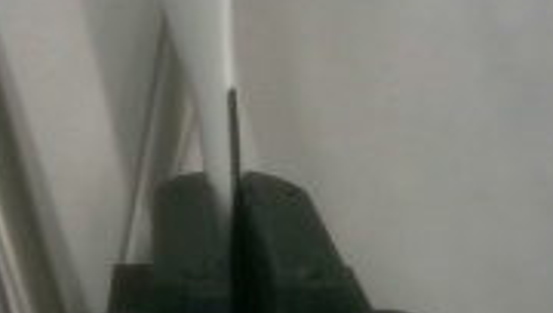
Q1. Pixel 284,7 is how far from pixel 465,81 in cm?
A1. 4.2 cm

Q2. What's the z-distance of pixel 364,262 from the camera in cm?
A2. 14.1 cm

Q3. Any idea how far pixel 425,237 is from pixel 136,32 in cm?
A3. 7.4 cm

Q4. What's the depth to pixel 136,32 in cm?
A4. 13.9 cm

